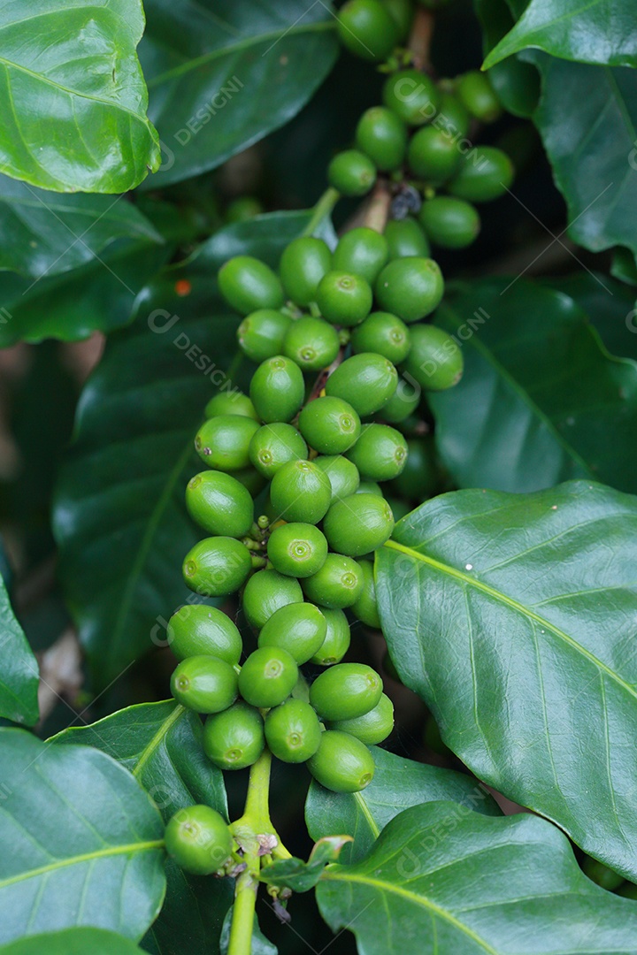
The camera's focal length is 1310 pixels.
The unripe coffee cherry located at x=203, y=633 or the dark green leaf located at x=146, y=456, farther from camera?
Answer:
The dark green leaf.
